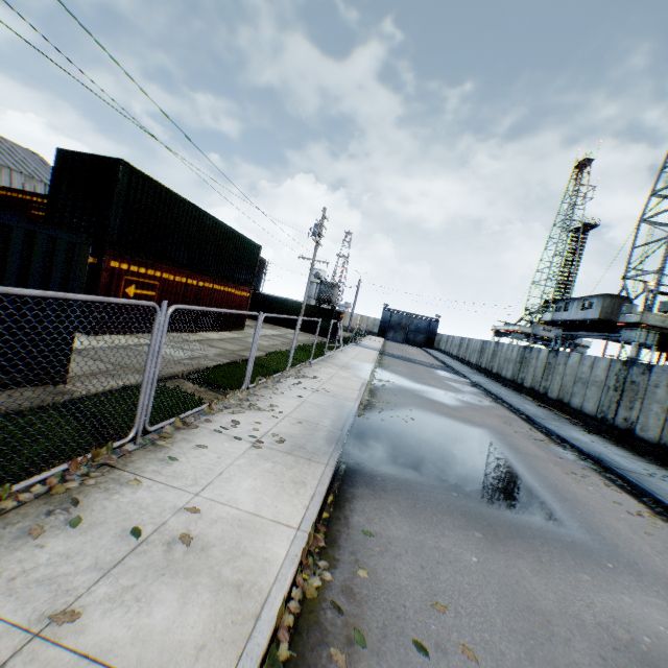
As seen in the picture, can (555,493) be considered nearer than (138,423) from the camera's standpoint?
No

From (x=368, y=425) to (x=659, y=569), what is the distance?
587 cm

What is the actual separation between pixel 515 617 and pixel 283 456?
3.68m

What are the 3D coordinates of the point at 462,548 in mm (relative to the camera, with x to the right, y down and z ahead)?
(1799, 2993, 4660)

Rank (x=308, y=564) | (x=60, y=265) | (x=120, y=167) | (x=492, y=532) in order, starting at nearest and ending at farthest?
(x=308, y=564), (x=492, y=532), (x=60, y=265), (x=120, y=167)

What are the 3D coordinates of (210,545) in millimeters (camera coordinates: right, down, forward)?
(-1266, 2163, 3418)

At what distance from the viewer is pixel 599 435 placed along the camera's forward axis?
47.5ft

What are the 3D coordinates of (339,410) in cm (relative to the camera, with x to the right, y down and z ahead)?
(16, 213, 928)

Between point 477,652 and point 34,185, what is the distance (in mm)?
63290

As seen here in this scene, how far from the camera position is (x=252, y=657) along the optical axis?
2.45 m

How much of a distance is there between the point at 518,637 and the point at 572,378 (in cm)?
1839

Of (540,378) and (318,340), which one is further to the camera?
(318,340)

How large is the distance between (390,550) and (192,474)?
9.26 feet

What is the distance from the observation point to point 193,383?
908cm

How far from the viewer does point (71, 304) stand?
6461 mm

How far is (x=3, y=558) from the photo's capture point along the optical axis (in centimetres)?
277

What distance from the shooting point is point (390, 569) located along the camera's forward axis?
395cm

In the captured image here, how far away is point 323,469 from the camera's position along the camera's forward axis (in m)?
5.62

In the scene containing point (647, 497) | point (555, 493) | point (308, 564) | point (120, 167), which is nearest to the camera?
point (308, 564)

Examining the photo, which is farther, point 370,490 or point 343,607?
point 370,490

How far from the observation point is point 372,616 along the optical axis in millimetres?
3258

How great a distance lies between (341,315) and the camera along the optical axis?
40469 mm

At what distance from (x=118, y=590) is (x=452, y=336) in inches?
2173
